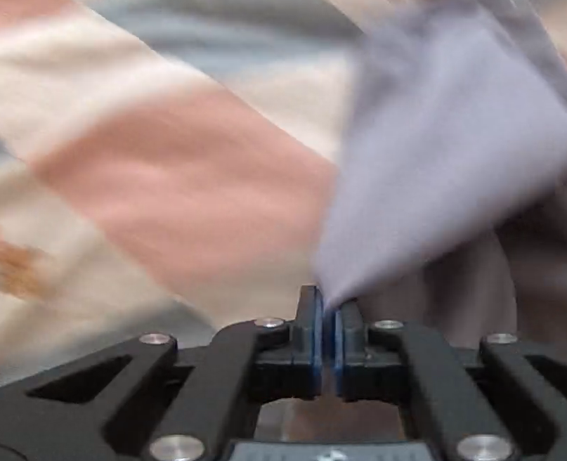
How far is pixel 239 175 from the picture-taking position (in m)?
0.308

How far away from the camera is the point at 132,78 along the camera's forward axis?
32.1 centimetres

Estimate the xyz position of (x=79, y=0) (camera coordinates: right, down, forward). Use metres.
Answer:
(-0.152, -0.162, 0.339)

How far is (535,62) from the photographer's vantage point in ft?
1.185

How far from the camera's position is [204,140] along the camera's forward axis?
31.2 centimetres

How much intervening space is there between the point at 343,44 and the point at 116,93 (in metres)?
0.158

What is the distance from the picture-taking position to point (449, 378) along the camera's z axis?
82 millimetres

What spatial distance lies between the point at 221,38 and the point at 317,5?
7.6 cm

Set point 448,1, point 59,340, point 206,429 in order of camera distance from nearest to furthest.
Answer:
point 206,429, point 59,340, point 448,1

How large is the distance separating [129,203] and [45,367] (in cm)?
10.6

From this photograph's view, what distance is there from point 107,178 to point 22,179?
0.053 metres

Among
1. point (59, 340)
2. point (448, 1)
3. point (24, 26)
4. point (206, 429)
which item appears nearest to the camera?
point (206, 429)

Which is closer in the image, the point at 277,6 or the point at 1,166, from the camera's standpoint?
the point at 1,166

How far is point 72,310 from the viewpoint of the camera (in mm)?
277

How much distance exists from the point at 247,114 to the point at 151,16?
10.7 centimetres

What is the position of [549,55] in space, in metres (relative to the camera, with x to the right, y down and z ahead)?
(0.211, -0.136, 0.368)

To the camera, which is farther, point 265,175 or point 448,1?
point 448,1

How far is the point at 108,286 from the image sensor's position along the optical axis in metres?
0.282

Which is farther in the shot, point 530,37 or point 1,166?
point 530,37

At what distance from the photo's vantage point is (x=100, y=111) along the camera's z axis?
1.016 ft

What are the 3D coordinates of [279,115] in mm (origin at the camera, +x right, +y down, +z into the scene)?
(-3, -71, 324)

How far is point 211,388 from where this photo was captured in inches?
3.23

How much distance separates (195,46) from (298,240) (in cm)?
14.9
